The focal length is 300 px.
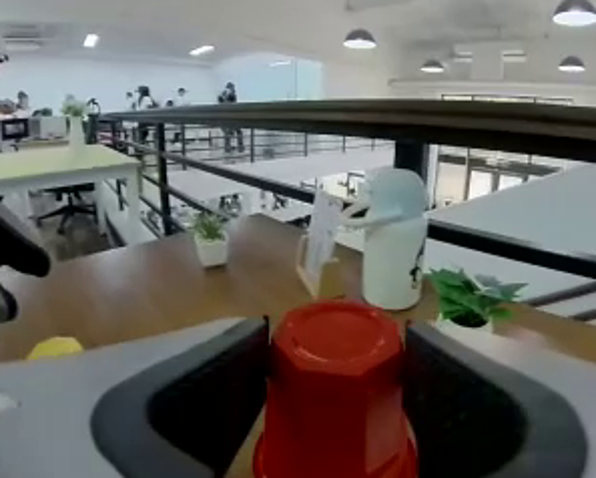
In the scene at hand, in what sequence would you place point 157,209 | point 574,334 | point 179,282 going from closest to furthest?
point 574,334 < point 179,282 < point 157,209

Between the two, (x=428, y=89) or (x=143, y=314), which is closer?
(x=143, y=314)

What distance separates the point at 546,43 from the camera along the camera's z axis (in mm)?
3348

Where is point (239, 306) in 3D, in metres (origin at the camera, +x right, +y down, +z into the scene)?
(-0.081, 0.094, 0.431)

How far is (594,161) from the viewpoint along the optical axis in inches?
11.64

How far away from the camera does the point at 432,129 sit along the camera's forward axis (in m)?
0.457

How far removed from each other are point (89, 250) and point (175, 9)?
3254mm

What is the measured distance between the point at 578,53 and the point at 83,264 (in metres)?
6.198

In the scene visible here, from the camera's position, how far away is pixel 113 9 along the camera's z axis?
113.89 inches

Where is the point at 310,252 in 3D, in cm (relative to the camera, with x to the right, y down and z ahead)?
(1.8, 2.1, 47.7)

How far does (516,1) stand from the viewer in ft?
9.611

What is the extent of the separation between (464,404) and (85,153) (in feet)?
7.233

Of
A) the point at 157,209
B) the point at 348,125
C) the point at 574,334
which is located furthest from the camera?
the point at 157,209

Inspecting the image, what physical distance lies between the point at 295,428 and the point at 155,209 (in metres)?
1.850

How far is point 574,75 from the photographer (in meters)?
3.259

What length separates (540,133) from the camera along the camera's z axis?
330 millimetres

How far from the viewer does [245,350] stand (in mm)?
100

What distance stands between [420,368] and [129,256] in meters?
0.587

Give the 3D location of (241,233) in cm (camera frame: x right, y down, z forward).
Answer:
(-12.3, -0.9, 67.2)

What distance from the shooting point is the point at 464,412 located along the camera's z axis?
0.073 m

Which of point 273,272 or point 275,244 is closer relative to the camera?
point 273,272

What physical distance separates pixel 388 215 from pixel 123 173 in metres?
1.514

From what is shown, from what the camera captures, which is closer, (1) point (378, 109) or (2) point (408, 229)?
(2) point (408, 229)
